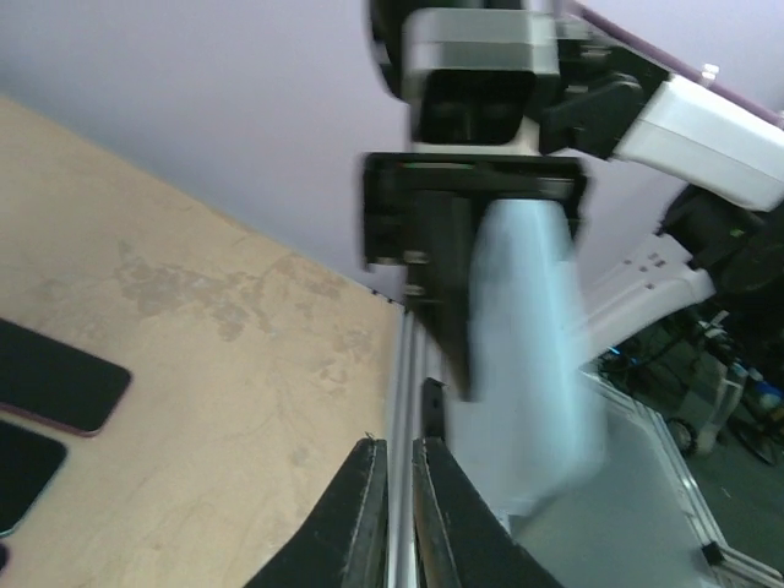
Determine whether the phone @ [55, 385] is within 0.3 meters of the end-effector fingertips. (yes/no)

No

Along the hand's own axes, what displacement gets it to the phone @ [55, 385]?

Left 0.274 meters, down 0.157 meters, forward 0.237 meters

